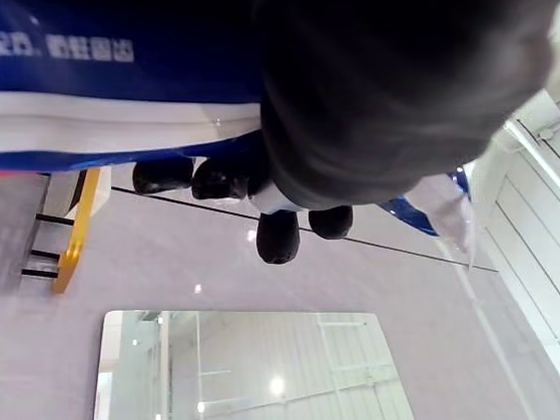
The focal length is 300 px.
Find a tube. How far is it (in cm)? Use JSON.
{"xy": [89, 97], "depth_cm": 6.6}
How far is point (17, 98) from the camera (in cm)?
6.1
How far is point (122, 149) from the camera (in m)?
0.08
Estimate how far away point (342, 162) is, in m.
0.08
